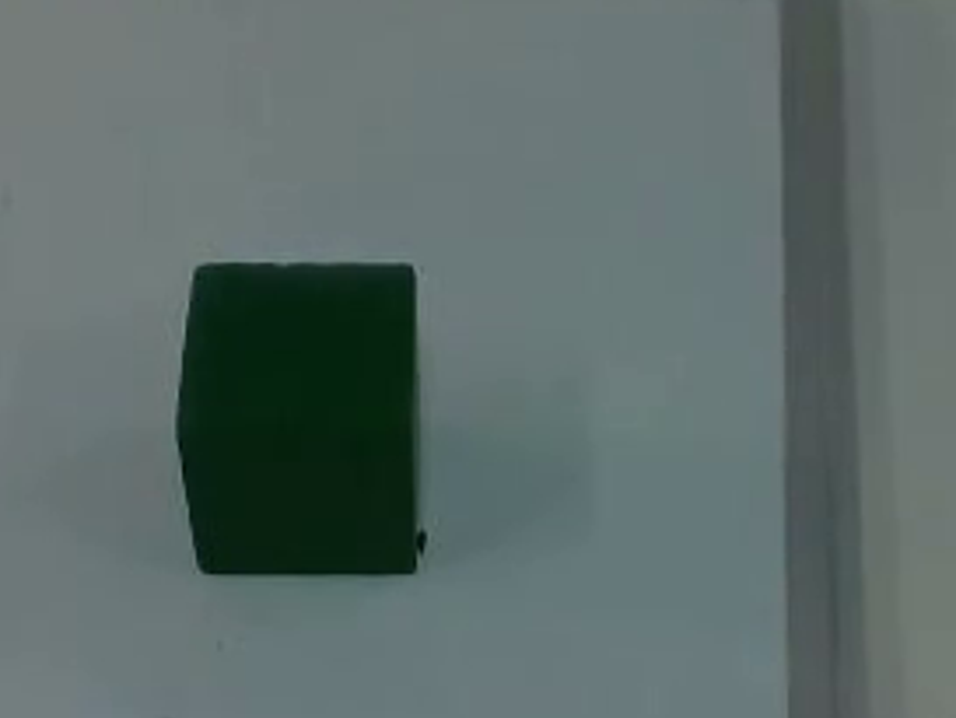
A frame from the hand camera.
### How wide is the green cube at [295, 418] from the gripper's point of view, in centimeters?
4.8

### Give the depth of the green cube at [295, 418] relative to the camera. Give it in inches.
17.0

